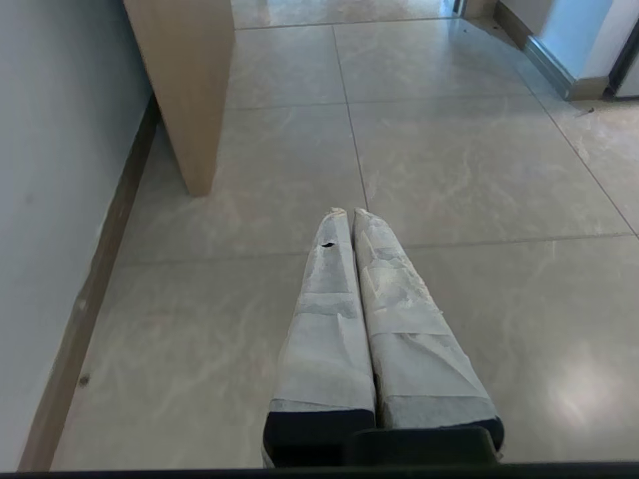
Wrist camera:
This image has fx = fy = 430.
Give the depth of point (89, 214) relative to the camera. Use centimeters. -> That's 90.0 centimeters.
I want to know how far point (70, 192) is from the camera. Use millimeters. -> Roughly 833 millimeters.
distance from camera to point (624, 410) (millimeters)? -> 742 millimeters or so.
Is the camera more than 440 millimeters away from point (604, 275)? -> Yes
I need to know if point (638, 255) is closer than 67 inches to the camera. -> Yes
